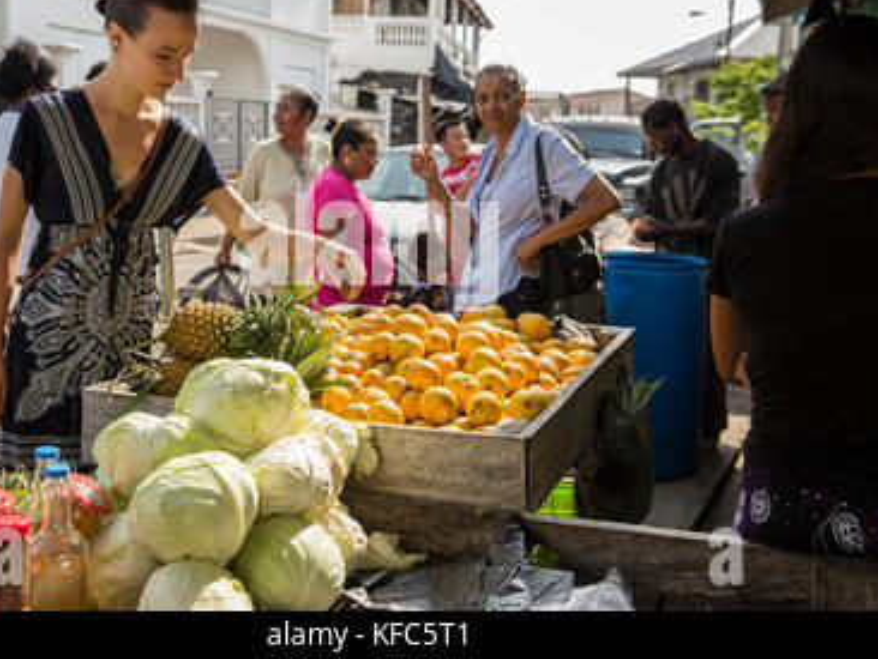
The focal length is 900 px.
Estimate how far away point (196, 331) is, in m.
2.54
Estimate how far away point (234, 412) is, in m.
1.89
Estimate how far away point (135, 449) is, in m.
1.81
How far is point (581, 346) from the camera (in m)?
3.24
